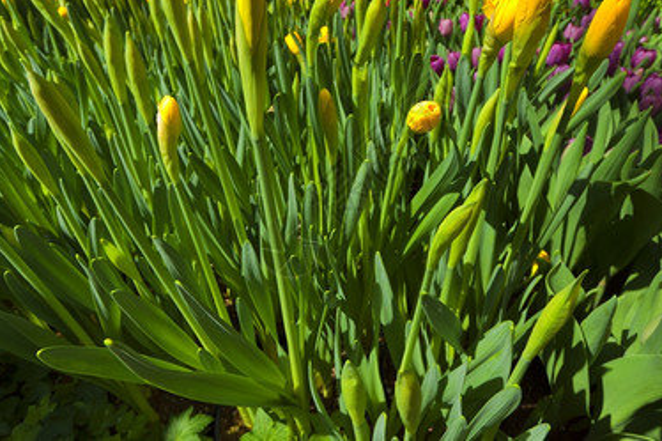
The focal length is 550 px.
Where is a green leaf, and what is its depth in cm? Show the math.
Pixel: (200, 383)
Edges: (108, 348), (287, 404)
Span in pixels = √((287 − 108)² + (404 − 348)²) = 188 px
Actual span ≈ 9.0 cm
Distance from the camera = focal length × actual span / span in pixels = 550 × 9.0 / 188 = 26.3 cm
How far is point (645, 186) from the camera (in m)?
0.394
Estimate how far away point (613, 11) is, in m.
0.232
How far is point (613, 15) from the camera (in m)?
0.233
